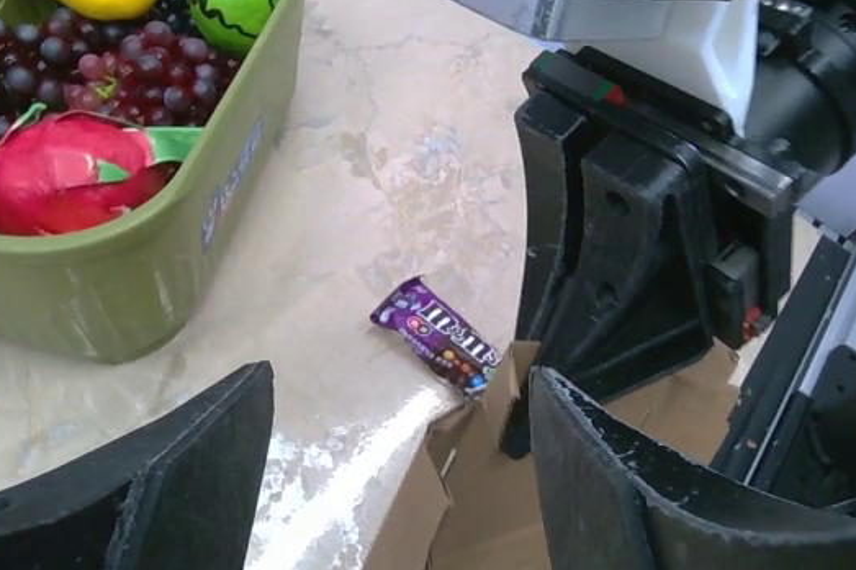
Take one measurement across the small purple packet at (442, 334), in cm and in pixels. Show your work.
Real size ~ 4.5 cm
Opposite edges: (420, 358), (459, 316)
Apparent size = sqrt((459 - 420)**2 + (358 - 316)**2) = 57 px
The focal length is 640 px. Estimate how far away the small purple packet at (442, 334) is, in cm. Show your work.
Distance = focal length * real size / apparent size = 640 * 4.5 / 57 = 50.5 cm
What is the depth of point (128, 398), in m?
0.428
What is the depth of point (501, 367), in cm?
21.0
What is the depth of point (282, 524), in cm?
40.2
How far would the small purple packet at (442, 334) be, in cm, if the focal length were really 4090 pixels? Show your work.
Distance = focal length * real size / apparent size = 4090 * 4.5 / 57 = 322.9 cm
